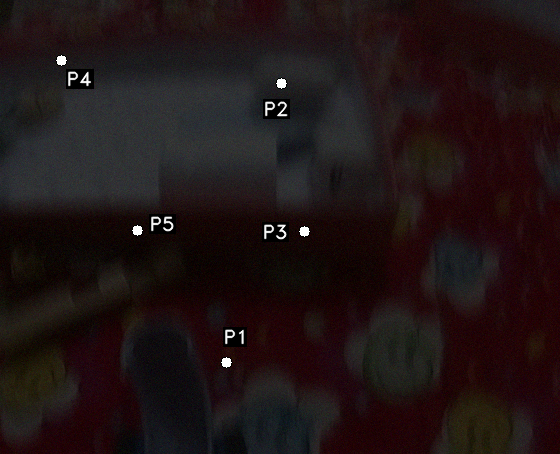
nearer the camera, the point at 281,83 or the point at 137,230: point at 137,230
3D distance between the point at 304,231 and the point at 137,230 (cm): 6.3
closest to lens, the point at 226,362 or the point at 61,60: point at 226,362
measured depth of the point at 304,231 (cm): 17.8
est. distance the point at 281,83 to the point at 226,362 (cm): 14.0
